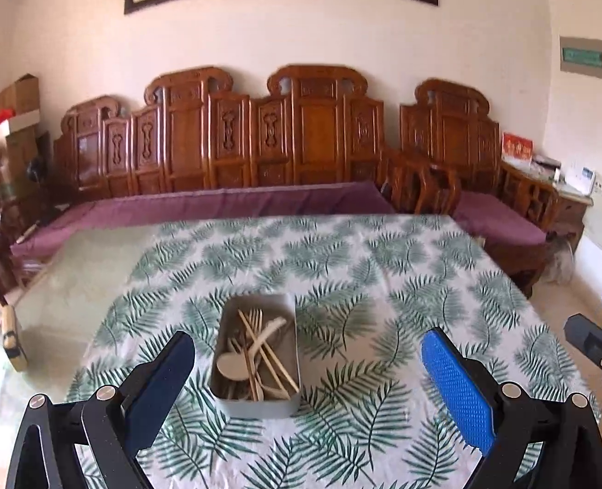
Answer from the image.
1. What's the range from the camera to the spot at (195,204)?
1.2 m
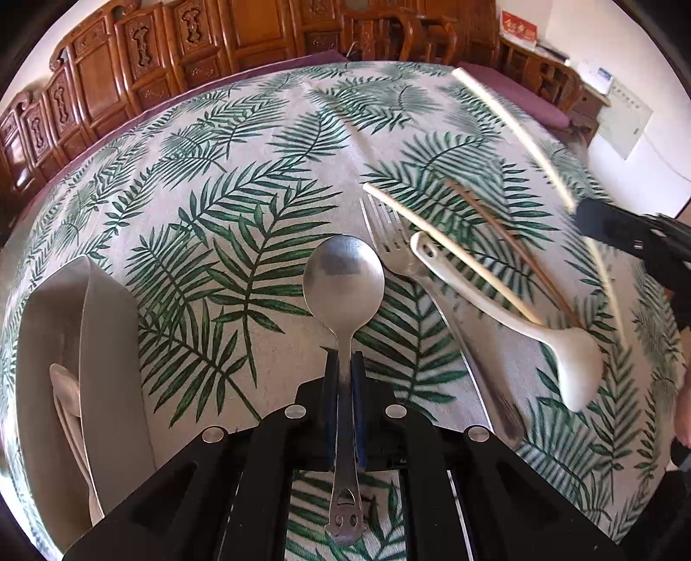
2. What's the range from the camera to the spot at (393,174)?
0.2 m
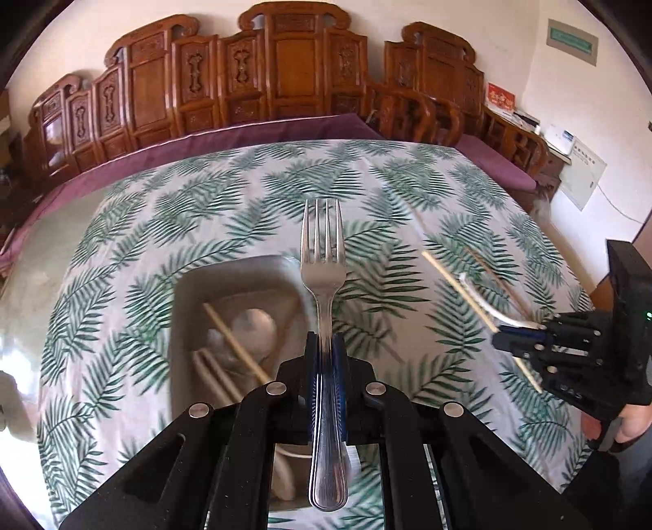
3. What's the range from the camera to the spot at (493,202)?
0.4 m
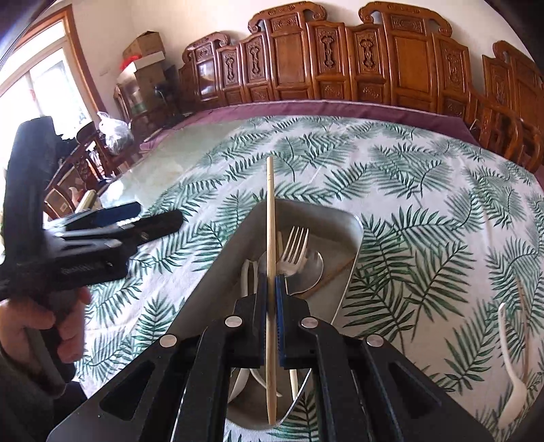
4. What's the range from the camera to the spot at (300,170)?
0.4 m
